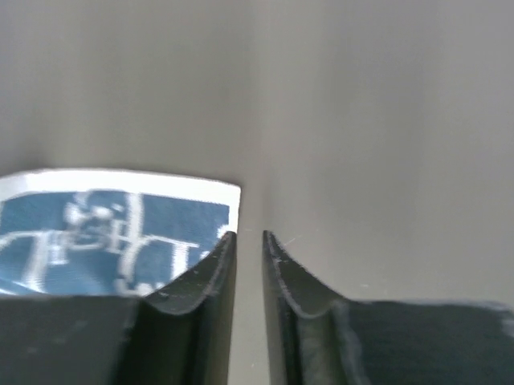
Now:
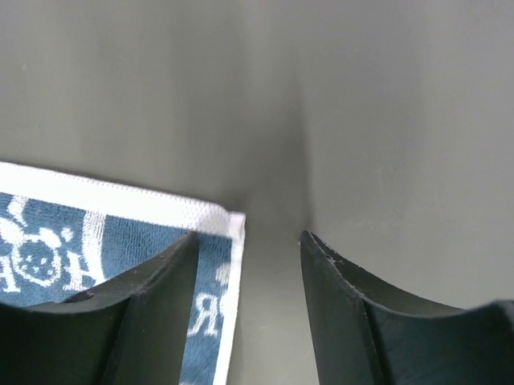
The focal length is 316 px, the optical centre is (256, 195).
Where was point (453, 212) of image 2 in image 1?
[478, 198]
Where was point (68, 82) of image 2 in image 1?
[221, 56]
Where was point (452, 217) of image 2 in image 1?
[477, 202]
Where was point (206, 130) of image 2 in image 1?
[309, 106]
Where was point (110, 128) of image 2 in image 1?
[241, 93]
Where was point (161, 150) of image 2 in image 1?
[273, 114]
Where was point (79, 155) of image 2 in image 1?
[213, 107]
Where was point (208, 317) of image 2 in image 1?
hidden
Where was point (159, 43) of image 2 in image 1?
[291, 42]
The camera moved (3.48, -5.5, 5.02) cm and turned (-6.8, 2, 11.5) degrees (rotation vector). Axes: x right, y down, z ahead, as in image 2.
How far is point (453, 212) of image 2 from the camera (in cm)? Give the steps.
In image 1: (478, 198)
Lens distortion: small
Corrected for the turn = (478, 198) rotated by (6.8, -2, -11.5) degrees = (457, 118)
Disparity in y = 118 − 212 = -94 px
Pixels from centre = 118 − 195 = -77 px
Depth = (focal length × move down − pixels from centre × move ahead) / disparity = (316 × (-5.5) − (-77) × 5.02) / (-94) = (-1738 − (-386.54)) / (-94) = -1351.46 / (-94) = 14.4 cm
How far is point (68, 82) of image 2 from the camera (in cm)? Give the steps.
In image 1: (221, 56)
Lens distortion: small
Corrected for the turn = (221, 56) rotated by (6.8, -2, -11.5) degrees = (175, 20)
Disparity in x = 175 − 68 = 107 px
Pixels from centre = 175 − 256 = -81 px
Depth = (focal length × move right − pixels from centre × move ahead) / disparity = (316 × 3.48 − (-81) × 5.02) / 107 = (1099.68 − (-406.62)) / 107 = 1506.3 / 107 = 14.1 cm
